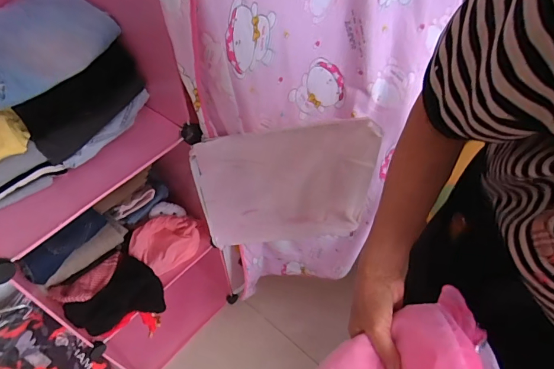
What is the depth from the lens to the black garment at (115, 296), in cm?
83.7
